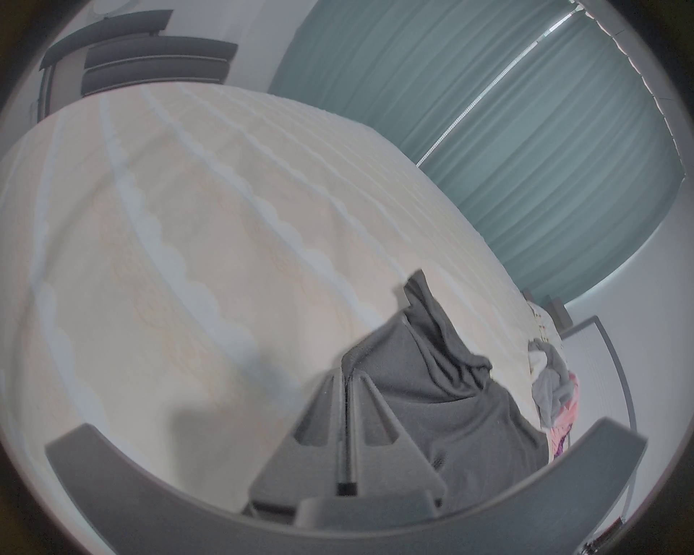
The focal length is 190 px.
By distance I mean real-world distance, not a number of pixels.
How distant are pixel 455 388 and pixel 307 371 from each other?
0.140 metres

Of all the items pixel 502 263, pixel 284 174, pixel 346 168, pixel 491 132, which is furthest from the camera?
pixel 502 263

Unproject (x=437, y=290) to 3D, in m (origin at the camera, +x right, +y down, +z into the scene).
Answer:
(0.111, 0.016, 0.218)

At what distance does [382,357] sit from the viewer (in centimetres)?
12.0

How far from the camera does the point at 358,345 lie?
11.3cm

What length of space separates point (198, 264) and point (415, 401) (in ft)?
0.555

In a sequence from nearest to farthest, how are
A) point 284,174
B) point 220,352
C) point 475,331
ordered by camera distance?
point 220,352 < point 284,174 < point 475,331

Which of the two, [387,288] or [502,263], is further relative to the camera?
[502,263]

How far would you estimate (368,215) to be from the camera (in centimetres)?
21.9

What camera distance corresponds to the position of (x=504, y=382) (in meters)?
0.209

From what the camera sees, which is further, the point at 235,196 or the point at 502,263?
the point at 502,263

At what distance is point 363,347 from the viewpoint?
0.364ft

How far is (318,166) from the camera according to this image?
0.739 feet

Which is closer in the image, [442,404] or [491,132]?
[442,404]

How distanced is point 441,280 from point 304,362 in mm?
215

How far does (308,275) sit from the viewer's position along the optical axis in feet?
0.413

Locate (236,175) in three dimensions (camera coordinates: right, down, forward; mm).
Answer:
(-96, -89, 136)

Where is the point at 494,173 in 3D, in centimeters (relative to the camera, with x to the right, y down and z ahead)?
(98.0, -69.4, 94.2)

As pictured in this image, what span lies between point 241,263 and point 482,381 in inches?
9.89

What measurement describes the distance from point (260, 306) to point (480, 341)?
278mm

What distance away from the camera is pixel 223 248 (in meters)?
0.100

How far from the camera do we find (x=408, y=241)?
0.804ft

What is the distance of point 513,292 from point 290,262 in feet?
3.234
